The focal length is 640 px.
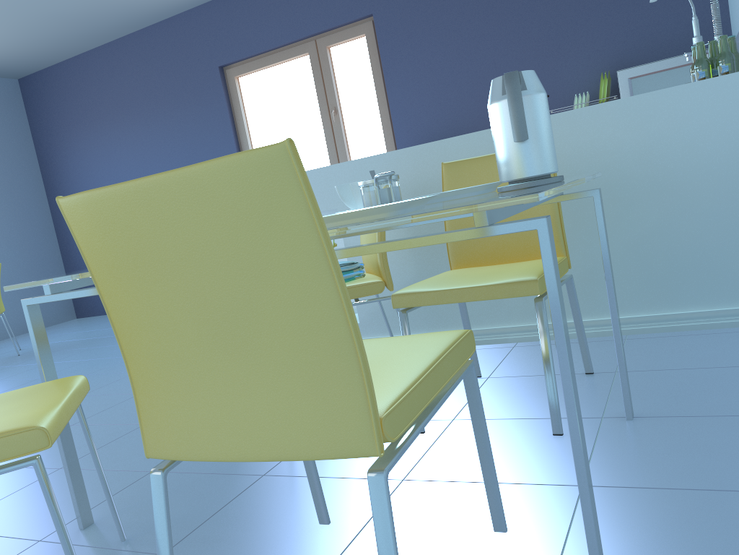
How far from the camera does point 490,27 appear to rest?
4.38 metres

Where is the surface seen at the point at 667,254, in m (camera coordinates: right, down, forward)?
(1.00, -0.08, 2.15)

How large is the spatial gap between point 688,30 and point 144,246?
409 cm

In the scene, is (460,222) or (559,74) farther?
(559,74)

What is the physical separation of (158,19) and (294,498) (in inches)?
204

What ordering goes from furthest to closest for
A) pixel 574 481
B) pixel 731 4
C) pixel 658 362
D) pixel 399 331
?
pixel 731 4, pixel 399 331, pixel 658 362, pixel 574 481

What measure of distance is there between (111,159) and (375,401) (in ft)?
19.9

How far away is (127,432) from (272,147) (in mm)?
1853

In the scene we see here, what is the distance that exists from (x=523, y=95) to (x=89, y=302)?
20.7 ft

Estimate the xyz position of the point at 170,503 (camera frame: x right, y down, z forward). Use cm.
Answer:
(-48, 55, 155)

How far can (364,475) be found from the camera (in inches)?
58.9

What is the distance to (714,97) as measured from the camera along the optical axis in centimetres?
200

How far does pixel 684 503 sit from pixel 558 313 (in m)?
0.49

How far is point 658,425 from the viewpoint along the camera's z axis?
146cm

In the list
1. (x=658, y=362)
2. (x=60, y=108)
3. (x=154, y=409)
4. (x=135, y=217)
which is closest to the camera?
(x=135, y=217)

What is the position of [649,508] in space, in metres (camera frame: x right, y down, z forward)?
(0.50, 0.41, 1.13)

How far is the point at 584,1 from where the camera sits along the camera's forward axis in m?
4.10

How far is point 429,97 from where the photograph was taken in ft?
15.3

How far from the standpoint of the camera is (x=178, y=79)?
18.4 ft

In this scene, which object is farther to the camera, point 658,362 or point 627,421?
point 658,362

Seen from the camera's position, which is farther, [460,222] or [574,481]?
[460,222]

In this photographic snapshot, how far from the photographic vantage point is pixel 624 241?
7.21 feet

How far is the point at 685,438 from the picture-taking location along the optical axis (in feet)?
4.51
